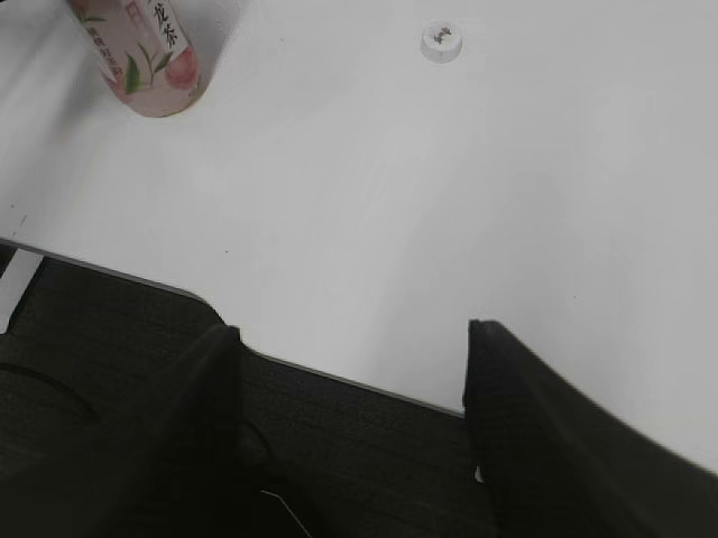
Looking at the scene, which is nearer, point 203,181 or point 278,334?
point 278,334

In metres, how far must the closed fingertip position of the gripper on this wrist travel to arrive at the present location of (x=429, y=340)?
0.215

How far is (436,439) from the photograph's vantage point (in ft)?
3.477

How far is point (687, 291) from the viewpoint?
334 mm

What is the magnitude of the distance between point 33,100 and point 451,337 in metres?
0.346

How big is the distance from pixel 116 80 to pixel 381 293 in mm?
220

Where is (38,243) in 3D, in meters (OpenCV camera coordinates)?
(-0.212, -0.003, 0.364)

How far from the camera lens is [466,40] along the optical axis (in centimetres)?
41.3

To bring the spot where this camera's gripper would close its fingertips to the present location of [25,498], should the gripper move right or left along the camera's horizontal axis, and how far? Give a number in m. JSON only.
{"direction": "left", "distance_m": 0.037}

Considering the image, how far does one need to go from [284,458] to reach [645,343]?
0.873 meters

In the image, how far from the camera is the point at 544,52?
0.406 meters

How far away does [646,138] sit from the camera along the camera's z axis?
14.76 inches

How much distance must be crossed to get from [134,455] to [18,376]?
1311 mm

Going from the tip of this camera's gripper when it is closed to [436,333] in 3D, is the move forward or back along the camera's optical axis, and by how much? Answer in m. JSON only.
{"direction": "forward", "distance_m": 0.210}

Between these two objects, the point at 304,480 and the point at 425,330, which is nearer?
the point at 425,330

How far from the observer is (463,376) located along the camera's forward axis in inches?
12.65

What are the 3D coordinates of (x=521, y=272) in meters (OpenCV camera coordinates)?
(0.099, 0.015, 0.343)

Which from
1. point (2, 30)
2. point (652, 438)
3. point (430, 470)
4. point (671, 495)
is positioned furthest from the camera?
point (430, 470)

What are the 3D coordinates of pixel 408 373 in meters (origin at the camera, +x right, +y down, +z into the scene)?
(0.028, 0.074, 0.323)

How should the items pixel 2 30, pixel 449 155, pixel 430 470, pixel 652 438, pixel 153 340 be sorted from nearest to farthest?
pixel 652 438
pixel 449 155
pixel 2 30
pixel 430 470
pixel 153 340

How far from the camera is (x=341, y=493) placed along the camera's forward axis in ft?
3.384

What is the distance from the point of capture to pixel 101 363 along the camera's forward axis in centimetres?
115.8

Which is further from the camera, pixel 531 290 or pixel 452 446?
pixel 452 446

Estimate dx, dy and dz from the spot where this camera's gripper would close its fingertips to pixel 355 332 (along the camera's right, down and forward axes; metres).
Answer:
(-0.003, 0.026, 0.213)

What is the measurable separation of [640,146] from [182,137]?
0.315m

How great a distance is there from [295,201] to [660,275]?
0.234m

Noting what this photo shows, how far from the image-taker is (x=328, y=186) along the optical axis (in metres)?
0.372
